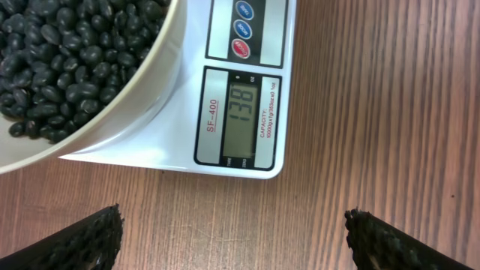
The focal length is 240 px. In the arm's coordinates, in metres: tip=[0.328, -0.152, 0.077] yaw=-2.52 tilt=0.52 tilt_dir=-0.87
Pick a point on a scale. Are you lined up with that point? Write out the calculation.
Scale: pixel (215, 131)
Where the gripper would land: (244, 188)
Offset right in the image: about -0.020 m
Offset up in the image: about 0.041 m
Image right, in the arm's axes = (cos(yaw), sin(yaw)) = (cos(-2.52), sin(-2.52)) = (-0.813, -0.582)
Image up, in the arm's axes = (-sin(yaw), cos(yaw)) = (0.582, -0.813)
Move = offset right * image right + offset up * image up = -0.020 * (-0.813, -0.582) + 0.041 * (0.582, -0.813) = (0.040, -0.022) m
New position = tip + move = (0.328, -0.152) + (0.040, -0.022) = (0.368, -0.174) m
Distance to move = sqrt(0.040^2 + (-0.022)^2) = 0.046 m
Lined up (within 0.02 m)? 0.046 >= 0.02, so no
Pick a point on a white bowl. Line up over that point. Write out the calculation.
White bowl: pixel (148, 86)
Where the gripper would land: (244, 188)
Offset right in the image: about -0.037 m
Offset up in the image: about 0.053 m
Image right, in the arm's axes = (cos(yaw), sin(yaw)) = (cos(-2.52), sin(-2.52)) = (-0.813, -0.582)
Image up, in the arm's axes = (-sin(yaw), cos(yaw)) = (0.582, -0.813)
Move = offset right * image right + offset up * image up = -0.037 * (-0.813, -0.582) + 0.053 * (0.582, -0.813) = (0.061, -0.022) m
New position = tip + move = (0.328, -0.152) + (0.061, -0.022) = (0.389, -0.174) m
Distance to move = sqrt(0.061^2 + (-0.022)^2) = 0.065 m
Lined up before moving (within 0.02 m)? 0.065 >= 0.02, so no
